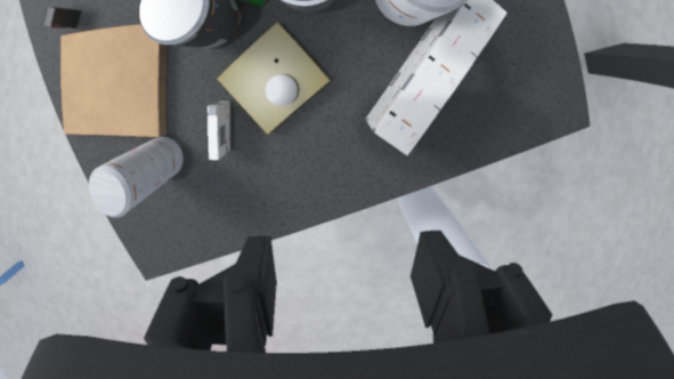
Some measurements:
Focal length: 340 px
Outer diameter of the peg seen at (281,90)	3 centimetres
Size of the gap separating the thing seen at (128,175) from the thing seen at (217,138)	5 centimetres
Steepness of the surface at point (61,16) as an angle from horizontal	90°
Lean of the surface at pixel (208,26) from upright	0°
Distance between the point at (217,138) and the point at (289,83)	10 centimetres
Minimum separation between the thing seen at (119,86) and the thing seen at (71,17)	1 centimetre
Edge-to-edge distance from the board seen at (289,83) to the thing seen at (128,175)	10 centimetres
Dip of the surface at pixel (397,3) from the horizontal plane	90°
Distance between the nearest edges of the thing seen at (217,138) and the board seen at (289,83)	1 centimetre
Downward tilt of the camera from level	69°
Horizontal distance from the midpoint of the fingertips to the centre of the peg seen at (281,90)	7 centimetres
